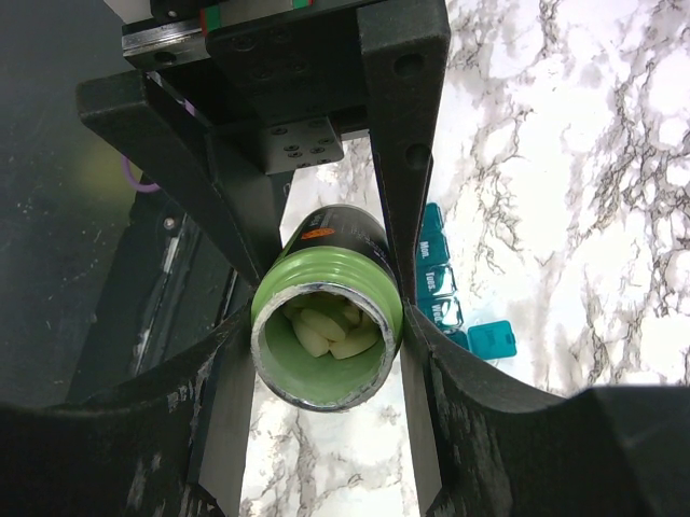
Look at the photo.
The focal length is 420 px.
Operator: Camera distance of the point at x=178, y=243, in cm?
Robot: 42.4
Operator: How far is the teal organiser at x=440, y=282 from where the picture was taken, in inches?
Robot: 14.4
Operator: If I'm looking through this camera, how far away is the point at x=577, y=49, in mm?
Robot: 430
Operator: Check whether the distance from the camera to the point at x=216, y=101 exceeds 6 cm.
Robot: Yes
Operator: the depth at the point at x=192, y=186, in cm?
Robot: 13.8
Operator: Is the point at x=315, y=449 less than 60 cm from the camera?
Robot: Yes
